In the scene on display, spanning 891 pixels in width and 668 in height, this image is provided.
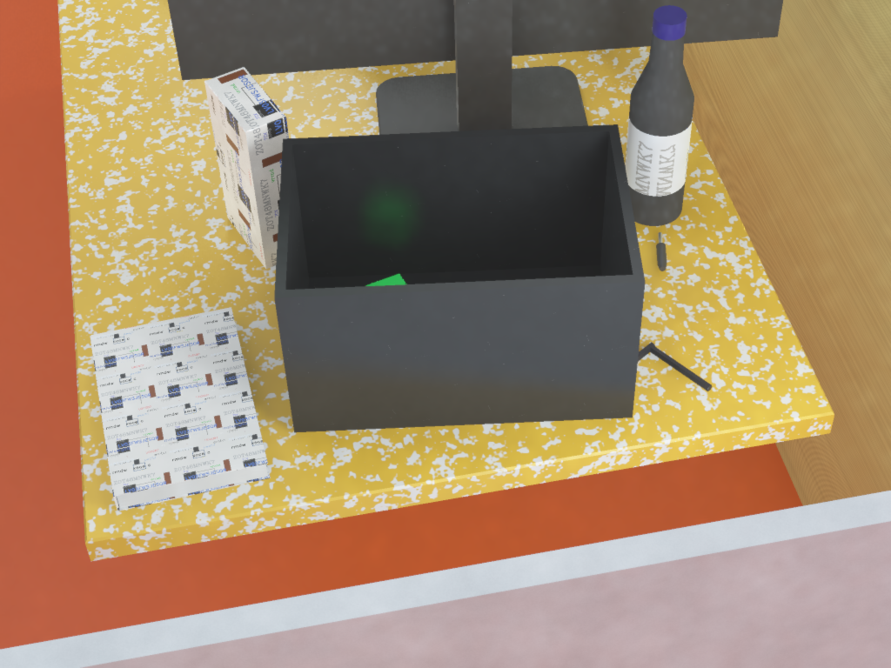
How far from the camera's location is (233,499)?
135.5 cm

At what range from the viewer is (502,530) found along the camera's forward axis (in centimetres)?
211.1

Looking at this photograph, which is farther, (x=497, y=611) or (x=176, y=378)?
(x=176, y=378)

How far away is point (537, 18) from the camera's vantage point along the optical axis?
5.209ft

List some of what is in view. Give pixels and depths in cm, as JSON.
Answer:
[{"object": "hex key", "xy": [674, 365], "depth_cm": 144.0}, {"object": "plug", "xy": [661, 253], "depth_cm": 153.5}]

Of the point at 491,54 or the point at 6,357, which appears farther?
the point at 6,357

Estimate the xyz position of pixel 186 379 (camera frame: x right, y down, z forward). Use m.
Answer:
(-0.232, 0.041, 1.422)

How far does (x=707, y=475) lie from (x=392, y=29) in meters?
0.87

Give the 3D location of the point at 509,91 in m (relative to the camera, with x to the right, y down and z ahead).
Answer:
(0.065, -0.247, 1.618)

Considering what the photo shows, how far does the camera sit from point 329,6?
1.56 meters

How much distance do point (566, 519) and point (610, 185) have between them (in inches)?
31.32

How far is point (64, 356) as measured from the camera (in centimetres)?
234.8

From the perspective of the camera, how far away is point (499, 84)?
1.61m

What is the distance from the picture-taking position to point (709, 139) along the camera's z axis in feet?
7.47

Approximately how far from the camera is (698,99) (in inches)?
90.58

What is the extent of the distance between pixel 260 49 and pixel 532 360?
0.47m

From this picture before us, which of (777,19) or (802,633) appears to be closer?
(802,633)

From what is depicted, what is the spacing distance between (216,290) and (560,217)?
33.8cm
